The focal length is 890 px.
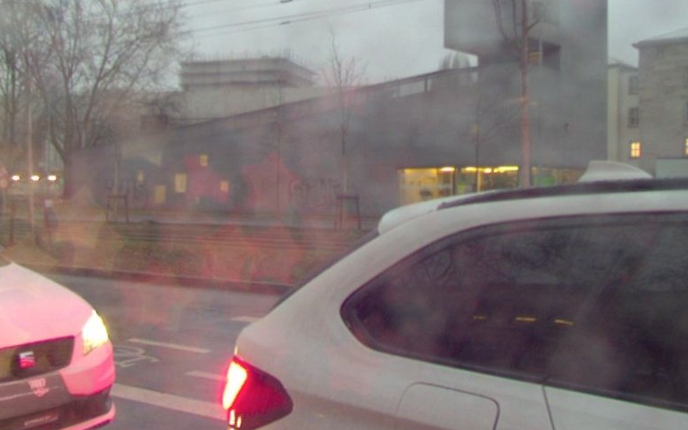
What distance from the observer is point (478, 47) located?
4486cm

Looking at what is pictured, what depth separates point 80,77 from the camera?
71.5 meters

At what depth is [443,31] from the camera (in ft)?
149

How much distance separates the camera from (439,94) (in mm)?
45770

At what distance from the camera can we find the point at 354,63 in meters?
25.5

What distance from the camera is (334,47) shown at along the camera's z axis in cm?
2568

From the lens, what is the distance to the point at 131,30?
76.9 metres

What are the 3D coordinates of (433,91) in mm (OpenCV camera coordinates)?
(4497, -6169, 45937)

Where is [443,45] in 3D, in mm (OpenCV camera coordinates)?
(5018, -8366, 45504)

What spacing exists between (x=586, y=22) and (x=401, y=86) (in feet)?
34.2

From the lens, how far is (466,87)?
4476 centimetres

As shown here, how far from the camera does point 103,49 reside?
233 feet

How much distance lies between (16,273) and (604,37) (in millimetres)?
48636

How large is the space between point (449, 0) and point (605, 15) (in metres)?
10.2

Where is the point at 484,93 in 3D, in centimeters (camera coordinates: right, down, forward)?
(681, -585, 4428)
